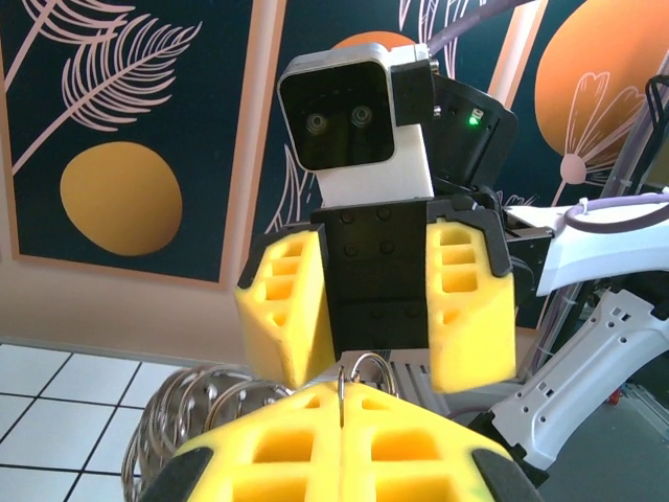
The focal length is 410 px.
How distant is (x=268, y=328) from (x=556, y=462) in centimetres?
69.3

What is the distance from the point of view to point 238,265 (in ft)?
2.240

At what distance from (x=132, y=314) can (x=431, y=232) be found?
66.0 cm

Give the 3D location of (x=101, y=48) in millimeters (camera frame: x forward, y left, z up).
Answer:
(542, 306, 271)

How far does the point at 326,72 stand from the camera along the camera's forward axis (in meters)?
0.154

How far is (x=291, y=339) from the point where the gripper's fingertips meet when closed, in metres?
0.029

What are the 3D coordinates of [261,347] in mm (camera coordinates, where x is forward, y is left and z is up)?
(128, 22, -29)

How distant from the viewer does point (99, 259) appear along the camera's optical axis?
0.658 meters

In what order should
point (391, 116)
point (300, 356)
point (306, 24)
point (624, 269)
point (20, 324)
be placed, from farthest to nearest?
point (20, 324), point (306, 24), point (624, 269), point (391, 116), point (300, 356)

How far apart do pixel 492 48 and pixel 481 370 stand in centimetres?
59.7

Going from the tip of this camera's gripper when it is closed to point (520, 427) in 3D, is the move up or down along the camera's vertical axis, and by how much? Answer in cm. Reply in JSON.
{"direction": "down", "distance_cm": 14.5}

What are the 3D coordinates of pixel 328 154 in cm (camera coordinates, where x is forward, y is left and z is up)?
(17.4, 0.2, 4.2)

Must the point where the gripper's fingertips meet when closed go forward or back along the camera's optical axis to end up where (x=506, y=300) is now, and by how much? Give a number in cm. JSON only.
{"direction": "forward", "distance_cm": 2.5}

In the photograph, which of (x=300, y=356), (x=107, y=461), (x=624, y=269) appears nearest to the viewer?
(x=300, y=356)

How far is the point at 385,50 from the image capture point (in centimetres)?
15.7

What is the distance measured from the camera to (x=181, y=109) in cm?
58.1

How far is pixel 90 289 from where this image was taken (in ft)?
2.195

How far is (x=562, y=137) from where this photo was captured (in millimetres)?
642

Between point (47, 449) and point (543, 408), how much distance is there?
550mm

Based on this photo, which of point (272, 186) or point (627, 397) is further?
point (627, 397)

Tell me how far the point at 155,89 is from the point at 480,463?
628 millimetres

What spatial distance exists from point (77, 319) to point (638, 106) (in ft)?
3.145

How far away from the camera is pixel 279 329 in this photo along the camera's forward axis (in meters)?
0.120

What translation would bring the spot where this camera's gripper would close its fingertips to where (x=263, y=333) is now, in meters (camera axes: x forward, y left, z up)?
(0.030, 0.022, 0.010)

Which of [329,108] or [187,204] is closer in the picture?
[329,108]

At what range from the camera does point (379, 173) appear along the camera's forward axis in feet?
0.580

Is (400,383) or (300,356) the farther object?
(400,383)
